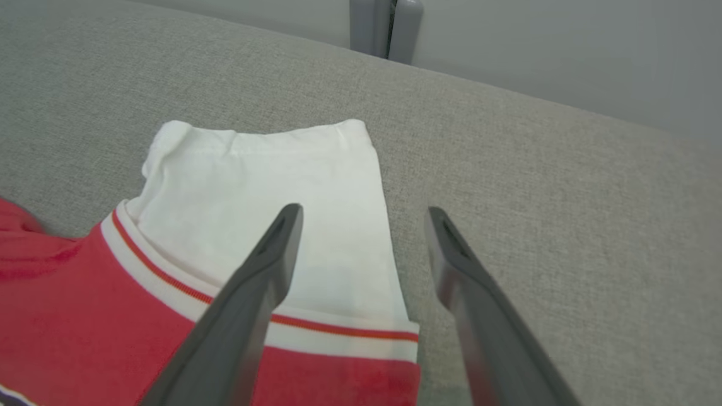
Does the spot at pixel [470, 340] appear closer to the camera than the spot at pixel [196, 159] in this picture?
[a] Yes
[b] No
a
the spot at pixel [606, 254] or the spot at pixel [631, 25] nearer to camera
[a] the spot at pixel [631, 25]
[b] the spot at pixel [606, 254]
b
I want the one farther from the camera, the spot at pixel [511, 74] or the spot at pixel [398, 332].
[a] the spot at pixel [511, 74]
[b] the spot at pixel [398, 332]
a
distance the spot at pixel [511, 74] and the spot at pixel [196, 159]
[a] 47.6 centimeters
[b] 71.0 centimeters
a
If I drew a straight line from the spot at pixel [606, 254] to the spot at pixel [631, 25], how long would it be?
[a] 87.0 centimeters
[b] 55.9 centimeters
[c] 35.9 centimeters
c
What's the spatial distance between the spot at pixel [398, 332] and the spot at pixel [285, 285]?
[a] 2.7 centimeters
[b] 1.7 centimeters
[c] 4.5 centimeters
[d] 7.5 centimeters
d
Could you estimate how far the spot at pixel [285, 285] is from the camera?
[a] 8.4 centimeters
[b] 14.6 centimeters
a
